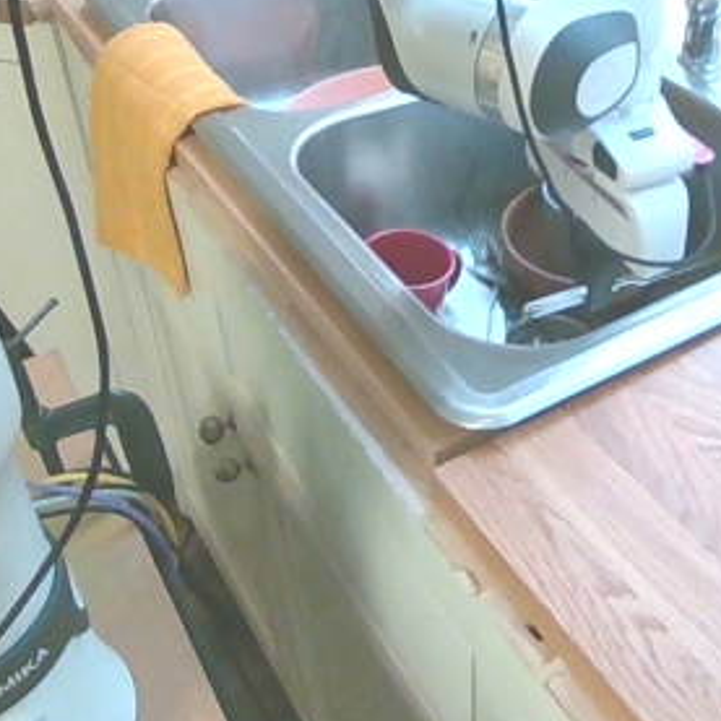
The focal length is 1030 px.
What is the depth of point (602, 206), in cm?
81.4
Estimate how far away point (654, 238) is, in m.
0.766
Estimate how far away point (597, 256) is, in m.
0.866
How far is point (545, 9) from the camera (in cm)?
66.8
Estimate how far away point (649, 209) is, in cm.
75.7
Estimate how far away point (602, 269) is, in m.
0.875
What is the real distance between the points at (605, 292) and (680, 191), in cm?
16.4
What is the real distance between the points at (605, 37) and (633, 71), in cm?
5.0
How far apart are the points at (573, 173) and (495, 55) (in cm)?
19.9
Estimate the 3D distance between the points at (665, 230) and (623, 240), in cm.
4.1
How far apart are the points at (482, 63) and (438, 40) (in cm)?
4.1
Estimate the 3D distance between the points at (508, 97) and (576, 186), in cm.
19.2
